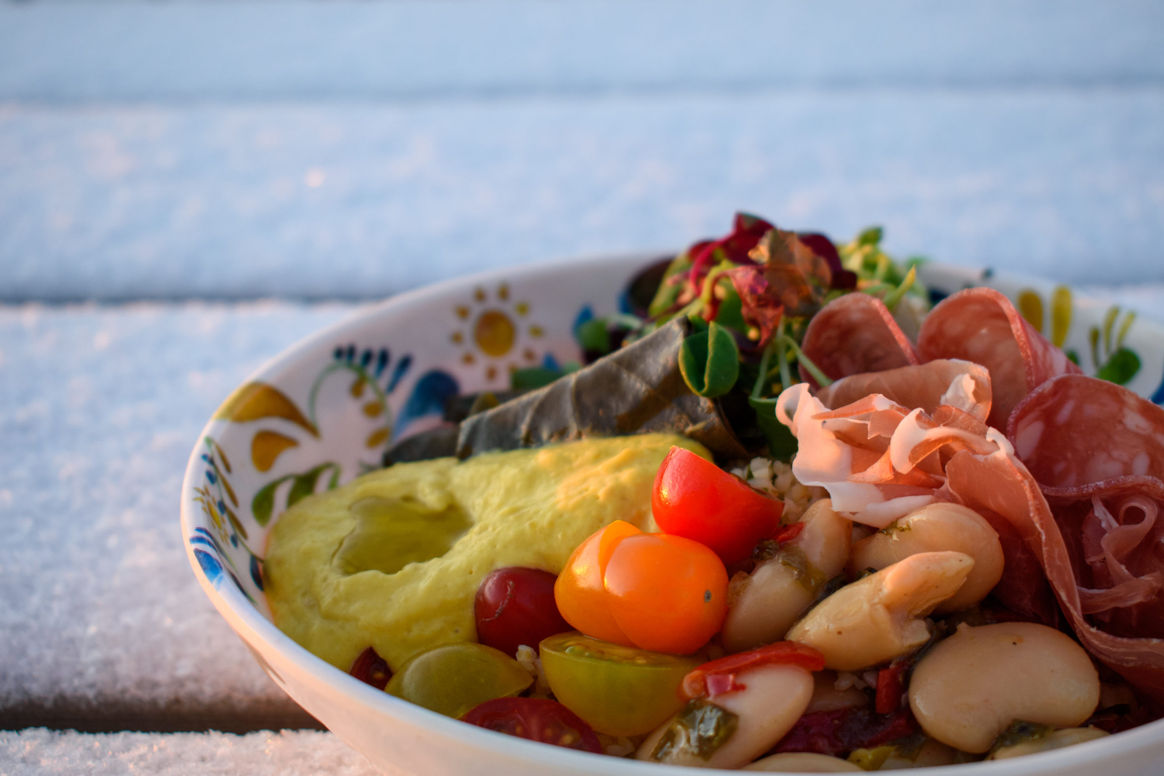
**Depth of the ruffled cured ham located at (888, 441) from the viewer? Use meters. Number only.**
0.240

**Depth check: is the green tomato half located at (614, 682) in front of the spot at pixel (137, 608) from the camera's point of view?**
yes

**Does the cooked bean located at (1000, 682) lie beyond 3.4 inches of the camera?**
yes

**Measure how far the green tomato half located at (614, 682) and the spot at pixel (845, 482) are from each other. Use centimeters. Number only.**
5.8

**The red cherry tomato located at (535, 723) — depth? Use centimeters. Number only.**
21.6

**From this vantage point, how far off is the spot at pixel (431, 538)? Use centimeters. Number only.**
26.9

